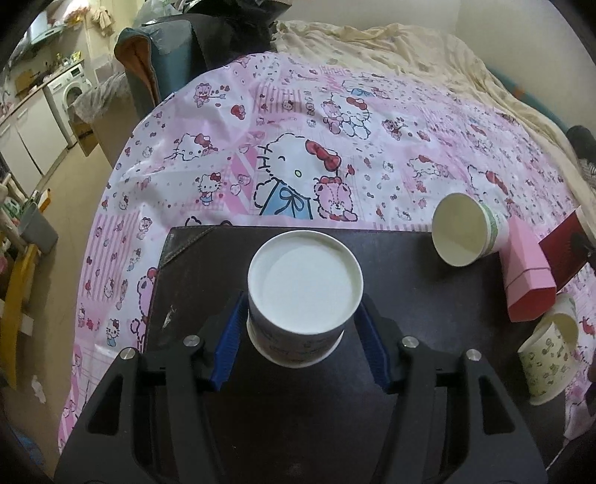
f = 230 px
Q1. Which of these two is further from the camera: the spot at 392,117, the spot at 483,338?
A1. The spot at 392,117.

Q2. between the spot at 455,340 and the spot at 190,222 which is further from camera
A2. The spot at 190,222.

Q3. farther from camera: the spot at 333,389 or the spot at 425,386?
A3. The spot at 333,389.

